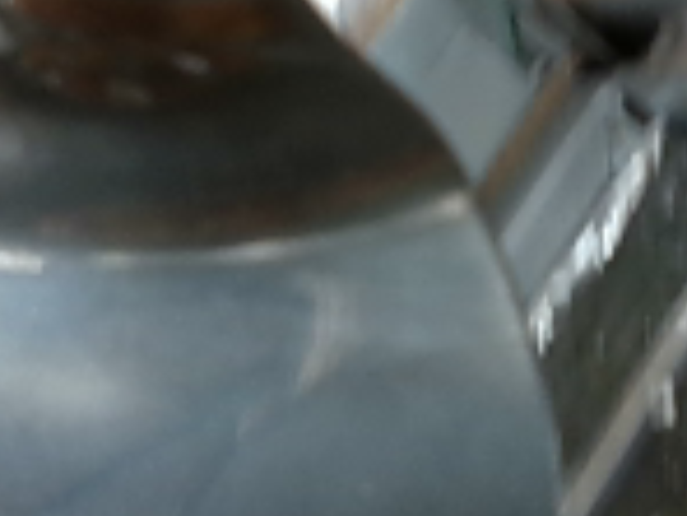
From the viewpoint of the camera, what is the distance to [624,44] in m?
0.18

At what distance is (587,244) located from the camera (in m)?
0.18

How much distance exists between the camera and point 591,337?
0.19 meters

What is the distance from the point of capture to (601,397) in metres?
0.20

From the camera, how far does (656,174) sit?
18.1 centimetres

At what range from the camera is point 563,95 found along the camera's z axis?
190 mm

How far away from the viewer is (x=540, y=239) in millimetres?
182

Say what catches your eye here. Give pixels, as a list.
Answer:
- shiny slotted metal spatula [123, 360]

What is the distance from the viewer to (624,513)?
0.668 ft
